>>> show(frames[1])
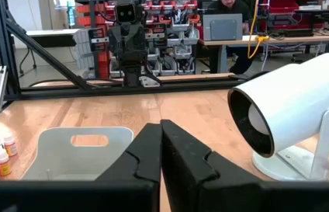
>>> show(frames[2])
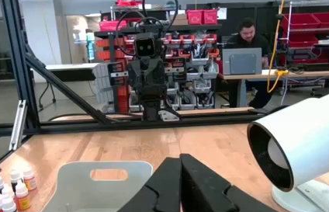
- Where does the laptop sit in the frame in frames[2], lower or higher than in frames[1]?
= lower
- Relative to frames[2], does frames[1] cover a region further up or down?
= down
